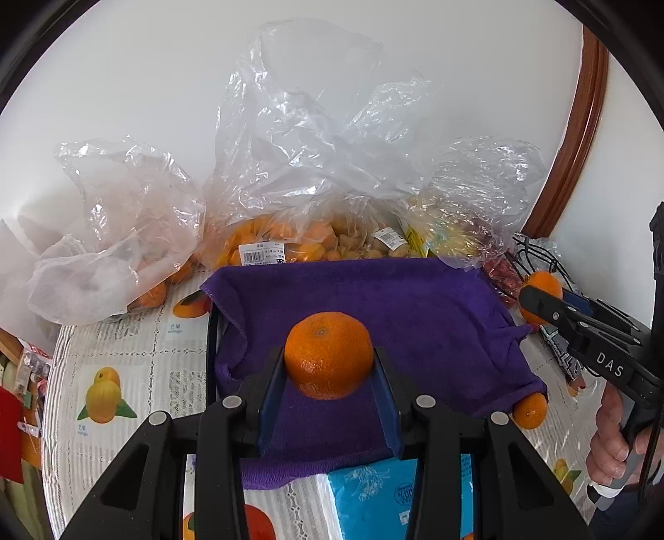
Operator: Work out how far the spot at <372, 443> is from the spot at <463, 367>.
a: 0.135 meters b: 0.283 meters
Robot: a: 0.135 meters
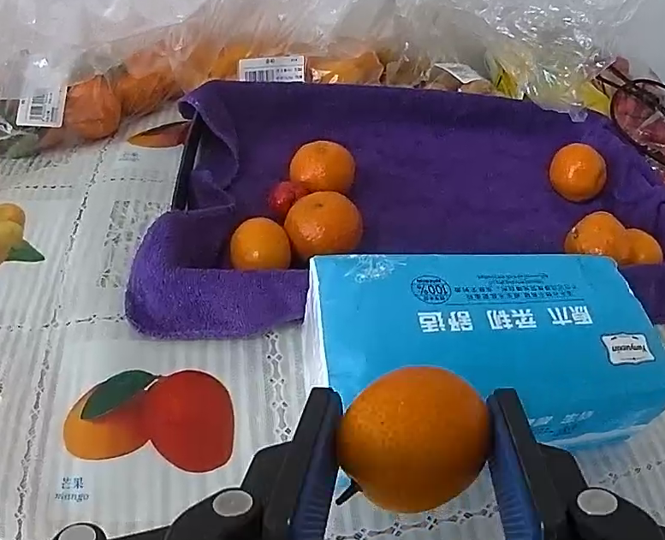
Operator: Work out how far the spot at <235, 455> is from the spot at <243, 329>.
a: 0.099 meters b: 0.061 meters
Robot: b: 0.061 meters
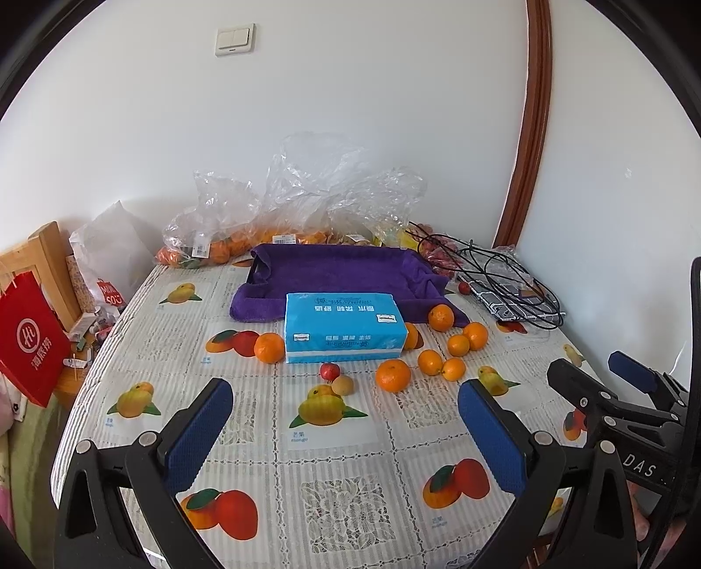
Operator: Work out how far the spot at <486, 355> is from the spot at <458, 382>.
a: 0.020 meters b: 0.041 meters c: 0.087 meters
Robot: c: 0.087 meters
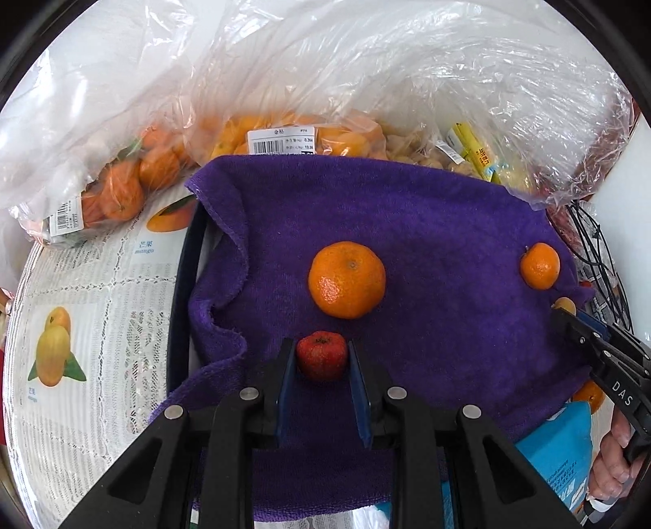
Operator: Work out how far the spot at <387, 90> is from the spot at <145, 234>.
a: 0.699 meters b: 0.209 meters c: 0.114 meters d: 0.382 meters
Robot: b: 0.209 meters
